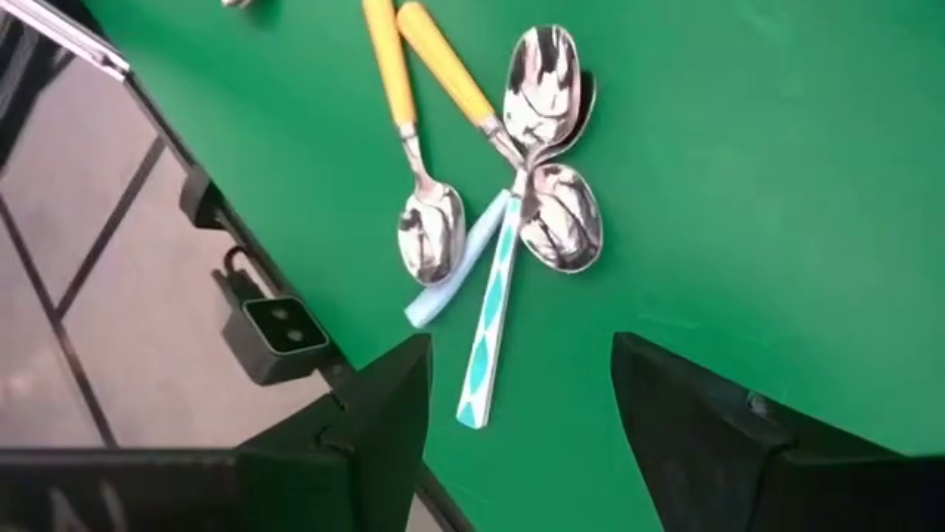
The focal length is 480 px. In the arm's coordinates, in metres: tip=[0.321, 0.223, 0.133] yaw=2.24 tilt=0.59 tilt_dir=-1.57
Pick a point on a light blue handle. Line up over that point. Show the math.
Light blue handle: at (421, 311)
Going straight down, the gripper lands at: (625, 305)
Gap right in the picture: about -0.105 m
Gap up in the picture: about -0.007 m
Picture right, in the arm's axes = (cos(yaw), sin(yaw)) = (cos(2.24), sin(2.24)) = (-0.620, 0.784)
Picture up, in the arm's axes = (-sin(yaw), cos(yaw)) = (-0.784, -0.620)
Move = gap right * picture right + gap up * picture up = -0.105 * (-0.620, 0.784) + (-0.007) * (-0.784, -0.620) = (0.071, -0.078) m
Target = tip + move = (0.321, 0.223) + (0.071, -0.078) = (0.392, 0.145) m
Distance to move = sqrt(0.071^2 + (-0.078)^2) = 0.105 m
Lined up to begin with (within 0.02 m)? 0.105 >= 0.02, so no
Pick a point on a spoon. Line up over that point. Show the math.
Spoon: at (431, 228)
Going straight down, the gripper lands at: (625, 305)
Gap right in the picture: about -0.095 m
Gap up in the picture: about 0.037 m
Picture right, in the arm's axes = (cos(yaw), sin(yaw)) = (cos(2.24), sin(2.24)) = (-0.620, 0.784)
Picture up, in the arm's axes = (-sin(yaw), cos(yaw)) = (-0.784, -0.620)
Move = gap right * picture right + gap up * picture up = -0.095 * (-0.620, 0.784) + 0.037 * (-0.784, -0.620) = (0.030, -0.097) m
Target = tip + move = (0.321, 0.223) + (0.030, -0.097) = (0.351, 0.126) m
Distance to move = sqrt(0.030^2 + (-0.097)^2) = 0.102 m
Lined up to begin with (within 0.02 m)? 0.102 >= 0.02, so no
